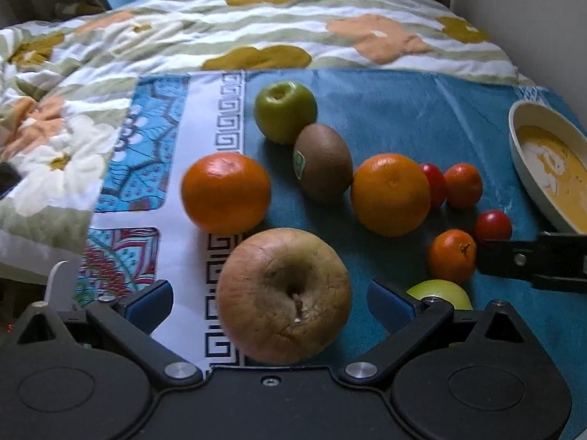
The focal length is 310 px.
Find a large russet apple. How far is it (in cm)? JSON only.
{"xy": [283, 295], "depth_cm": 14.1}
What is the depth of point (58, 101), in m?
0.665
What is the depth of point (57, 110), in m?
0.646
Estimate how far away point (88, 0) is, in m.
1.047
